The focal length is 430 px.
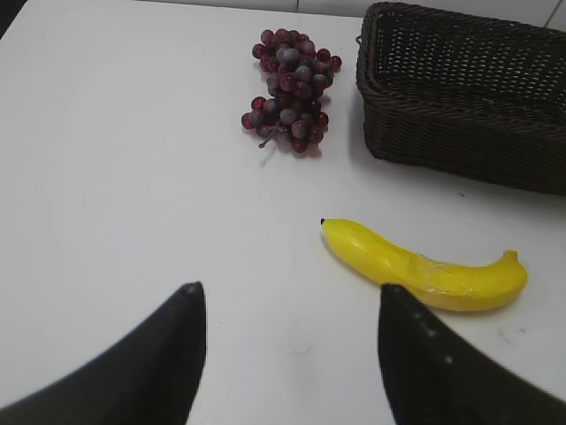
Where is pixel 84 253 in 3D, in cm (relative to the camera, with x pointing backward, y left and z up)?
(-36.2, 16.4, -4.6)

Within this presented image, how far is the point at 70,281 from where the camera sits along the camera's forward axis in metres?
0.345

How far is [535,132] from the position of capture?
1.269 feet

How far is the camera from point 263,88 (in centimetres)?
53.0

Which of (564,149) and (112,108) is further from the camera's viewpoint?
(112,108)

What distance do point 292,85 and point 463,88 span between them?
0.257 meters

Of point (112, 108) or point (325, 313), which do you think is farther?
point (112, 108)

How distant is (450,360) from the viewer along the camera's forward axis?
0.262 ft

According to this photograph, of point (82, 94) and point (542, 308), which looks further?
point (82, 94)

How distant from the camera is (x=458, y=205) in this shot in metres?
0.447

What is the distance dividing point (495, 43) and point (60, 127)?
503mm

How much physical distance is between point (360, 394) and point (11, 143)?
0.391 meters

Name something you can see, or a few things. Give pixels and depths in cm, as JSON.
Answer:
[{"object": "banana", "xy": [424, 270], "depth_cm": 35.2}]

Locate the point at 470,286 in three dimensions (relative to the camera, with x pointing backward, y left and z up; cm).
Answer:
(-34.8, -14.9, -7.0)

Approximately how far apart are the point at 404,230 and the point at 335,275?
0.090m

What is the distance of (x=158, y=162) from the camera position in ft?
1.430

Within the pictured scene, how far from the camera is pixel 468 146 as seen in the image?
425 mm

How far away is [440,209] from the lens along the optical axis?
44.0 centimetres
